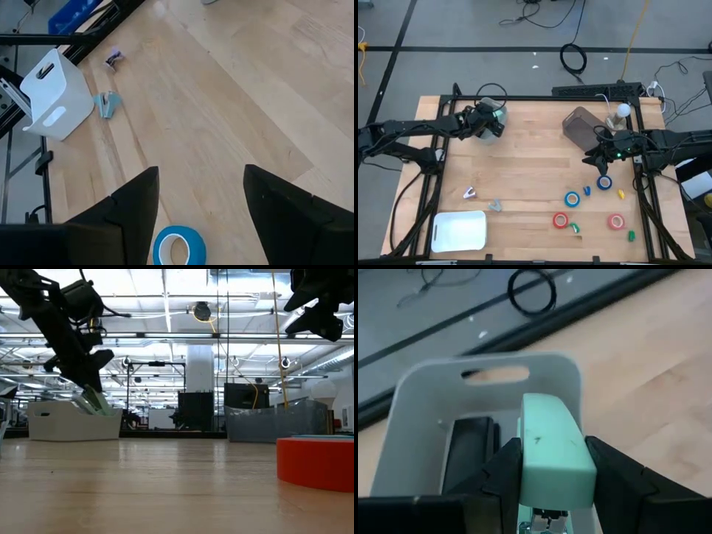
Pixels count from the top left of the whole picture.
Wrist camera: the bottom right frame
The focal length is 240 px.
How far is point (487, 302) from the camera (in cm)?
161.8
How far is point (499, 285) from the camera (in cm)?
168.1
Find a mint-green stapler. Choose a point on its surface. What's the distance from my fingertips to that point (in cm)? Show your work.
Where the fingertips would meet: at (552, 445), depth ≈ 11.0 cm
Mint-green stapler: at (549, 449), depth ≈ 9.4 cm
Ahead = object depth - fingertip depth = 9.4 - 11.0 = -1.6 cm
Right of the fingertips ≈ -0.2 cm
Down from the fingertips ≈ -0.1 cm
Distance = √(ahead² + right² + down²) = √((-1.6)² + (-0.2)² + (-0.1)²) = 1.6 cm
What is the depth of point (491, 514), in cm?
5.3
